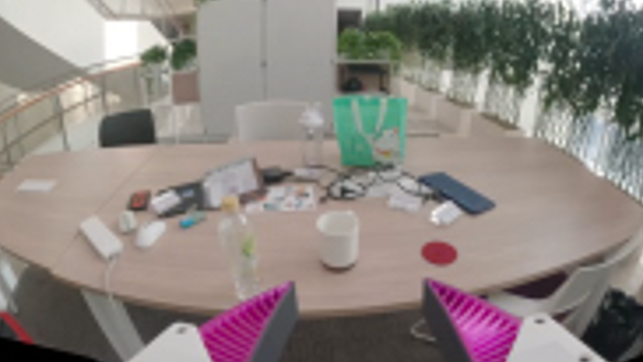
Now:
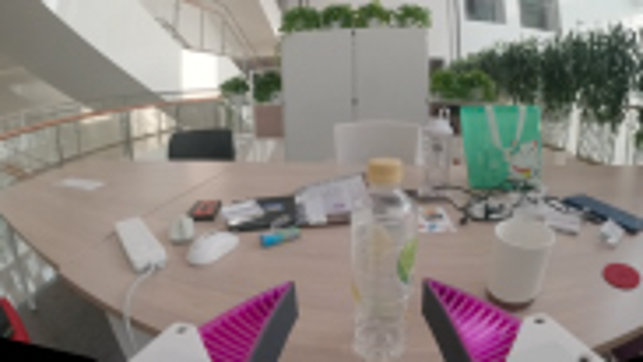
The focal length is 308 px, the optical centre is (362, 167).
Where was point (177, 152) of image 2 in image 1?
[107, 139]
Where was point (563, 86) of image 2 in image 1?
[473, 47]
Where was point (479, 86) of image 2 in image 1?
[386, 46]
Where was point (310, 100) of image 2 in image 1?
[223, 64]
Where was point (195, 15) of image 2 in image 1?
out of view
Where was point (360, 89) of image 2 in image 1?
[269, 52]
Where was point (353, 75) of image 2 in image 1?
[263, 38]
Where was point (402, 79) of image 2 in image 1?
[310, 40]
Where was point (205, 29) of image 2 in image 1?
out of view
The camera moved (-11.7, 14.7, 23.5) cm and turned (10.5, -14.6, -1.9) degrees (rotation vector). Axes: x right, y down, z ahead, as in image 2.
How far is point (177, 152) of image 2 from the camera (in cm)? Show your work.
Same point in image 1: (107, 139)
Lens distortion: too large to triangulate
Depth by eye: about 167.8 cm
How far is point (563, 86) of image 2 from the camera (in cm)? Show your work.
Same point in image 1: (473, 47)
Lens distortion: too large to triangulate
Depth by eye: about 306.5 cm
